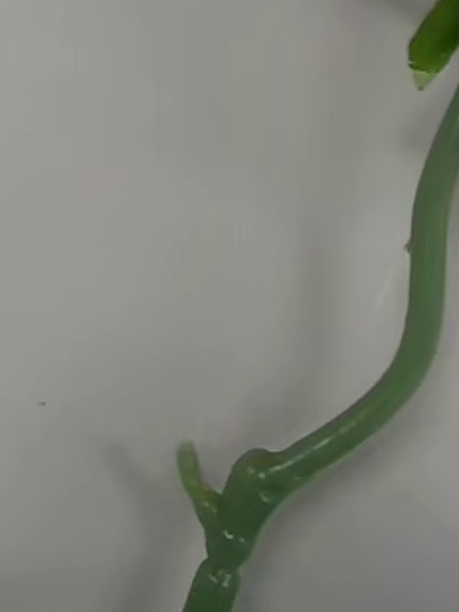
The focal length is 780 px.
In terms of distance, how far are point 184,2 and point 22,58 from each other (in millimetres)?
24

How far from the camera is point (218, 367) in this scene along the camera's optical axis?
10.6 centimetres

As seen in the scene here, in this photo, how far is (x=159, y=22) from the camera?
108 millimetres

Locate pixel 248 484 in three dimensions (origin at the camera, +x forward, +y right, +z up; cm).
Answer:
(10.2, 0.2, -2.3)

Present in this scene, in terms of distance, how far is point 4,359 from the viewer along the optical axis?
0.344 feet

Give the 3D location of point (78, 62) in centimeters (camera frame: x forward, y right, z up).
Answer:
(10.7, -2.1, 3.4)

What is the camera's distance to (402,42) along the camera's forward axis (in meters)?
0.11

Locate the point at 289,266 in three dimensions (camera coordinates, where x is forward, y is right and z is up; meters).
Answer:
(0.107, 0.008, 0.005)

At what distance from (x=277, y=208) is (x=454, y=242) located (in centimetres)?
2.4

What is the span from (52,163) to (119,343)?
0.03 metres

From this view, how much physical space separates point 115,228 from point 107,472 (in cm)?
3.3

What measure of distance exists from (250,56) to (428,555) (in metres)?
0.07

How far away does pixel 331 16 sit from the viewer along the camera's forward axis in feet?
0.36

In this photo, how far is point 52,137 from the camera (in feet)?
0.35

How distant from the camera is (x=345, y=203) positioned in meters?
0.11

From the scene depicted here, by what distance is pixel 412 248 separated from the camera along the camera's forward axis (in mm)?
107

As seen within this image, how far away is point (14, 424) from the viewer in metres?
0.10
